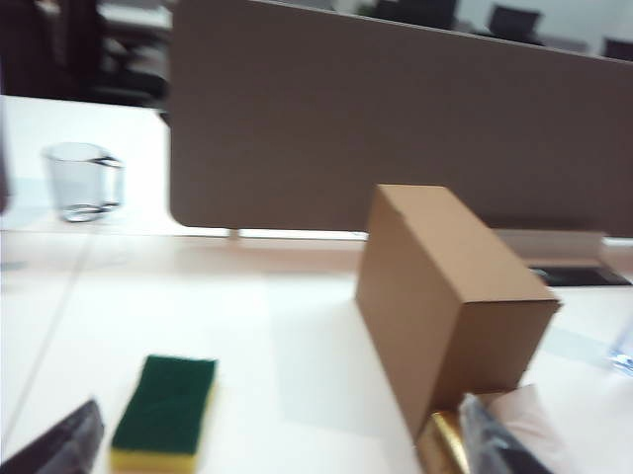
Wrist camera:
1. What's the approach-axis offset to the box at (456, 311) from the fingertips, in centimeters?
Along the gripper's pointing direction, the box at (456, 311) lies ahead of the fingertips by 22.4cm.
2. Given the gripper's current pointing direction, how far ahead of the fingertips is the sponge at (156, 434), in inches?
Projected onto the approach axis, the distance from the fingertips to the sponge at (156, 434) comes to 7.2in.
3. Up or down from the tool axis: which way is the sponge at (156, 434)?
In the tool frame, pointing straight at the sponge at (156, 434) requires the gripper to move down.
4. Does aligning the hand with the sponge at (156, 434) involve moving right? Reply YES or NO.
NO
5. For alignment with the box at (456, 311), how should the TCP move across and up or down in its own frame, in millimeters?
Aligning the claw with the box at (456, 311) in gripper coordinates takes 113mm to the right and 147mm down.
